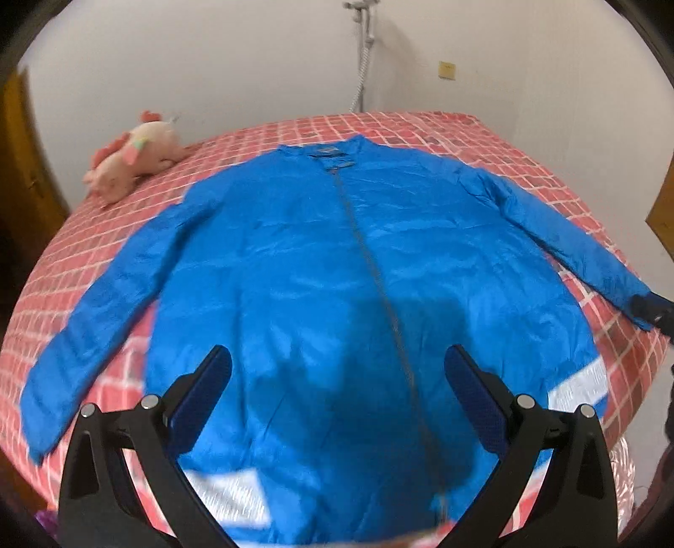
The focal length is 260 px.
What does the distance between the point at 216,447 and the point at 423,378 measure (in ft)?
0.536

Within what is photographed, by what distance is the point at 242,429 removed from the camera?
0.503ft

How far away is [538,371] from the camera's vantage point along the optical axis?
6.67 inches

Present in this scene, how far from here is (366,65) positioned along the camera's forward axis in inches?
29.38

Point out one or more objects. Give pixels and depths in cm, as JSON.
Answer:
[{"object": "jacket", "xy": [337, 287], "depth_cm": 23.0}, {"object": "bed", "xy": [506, 152], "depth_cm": 54.2}, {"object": "pink plush toy", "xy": [135, 156], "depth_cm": 43.3}]

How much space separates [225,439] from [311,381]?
8.1cm

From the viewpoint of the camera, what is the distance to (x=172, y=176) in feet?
1.634

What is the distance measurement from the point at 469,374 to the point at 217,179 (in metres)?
0.450

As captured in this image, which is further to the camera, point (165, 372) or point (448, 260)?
point (448, 260)

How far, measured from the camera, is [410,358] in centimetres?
18.7

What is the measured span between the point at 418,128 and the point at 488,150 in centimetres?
20.5

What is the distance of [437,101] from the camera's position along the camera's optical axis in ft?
3.382

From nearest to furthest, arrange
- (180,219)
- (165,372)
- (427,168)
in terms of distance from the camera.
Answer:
(165,372) < (180,219) < (427,168)

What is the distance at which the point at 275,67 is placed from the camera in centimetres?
82.1

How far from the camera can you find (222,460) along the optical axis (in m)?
0.136

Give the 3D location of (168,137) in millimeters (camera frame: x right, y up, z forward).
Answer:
(-457, 375, 510)

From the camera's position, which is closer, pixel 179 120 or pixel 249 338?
pixel 249 338

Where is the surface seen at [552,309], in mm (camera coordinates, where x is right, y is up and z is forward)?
(227, -35, 204)
